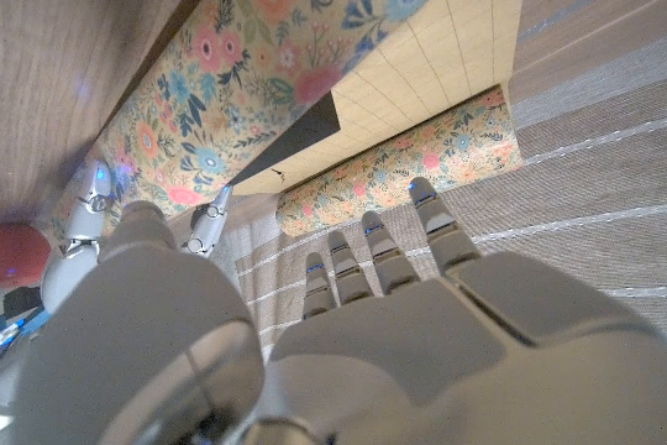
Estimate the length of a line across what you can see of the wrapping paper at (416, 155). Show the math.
Real size ≈ 43.6 cm
Edges: (279, 197), (512, 126)
Size in the image = sqrt((512 - 279)^2 + (197 - 126)^2) = 244 px
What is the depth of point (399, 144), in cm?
43.9
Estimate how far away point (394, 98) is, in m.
0.311
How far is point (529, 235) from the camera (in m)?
0.488
